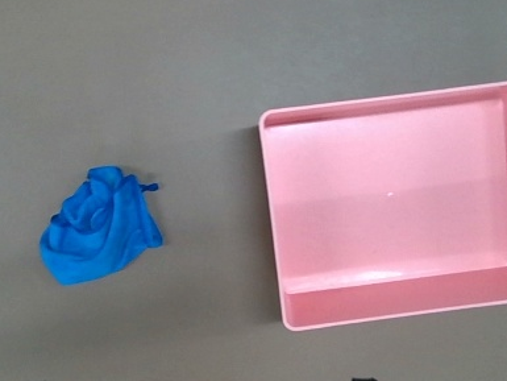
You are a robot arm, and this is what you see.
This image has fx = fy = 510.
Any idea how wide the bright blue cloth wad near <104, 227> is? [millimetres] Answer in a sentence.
The real width of the bright blue cloth wad near <104, 227> is roughly 111 millimetres.
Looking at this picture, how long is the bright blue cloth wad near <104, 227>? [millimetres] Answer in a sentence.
The longest side of the bright blue cloth wad near <104, 227> is approximately 168 millimetres.
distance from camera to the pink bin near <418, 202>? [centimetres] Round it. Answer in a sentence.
In camera coordinates, the pink bin near <418, 202> has a depth of 63 centimetres.
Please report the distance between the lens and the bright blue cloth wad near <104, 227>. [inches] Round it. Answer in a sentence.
The z-distance from the camera to the bright blue cloth wad near <104, 227> is 24 inches.
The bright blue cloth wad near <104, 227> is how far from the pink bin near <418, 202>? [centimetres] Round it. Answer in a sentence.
The pink bin near <418, 202> and the bright blue cloth wad near <104, 227> sit about 39 centimetres from each other.
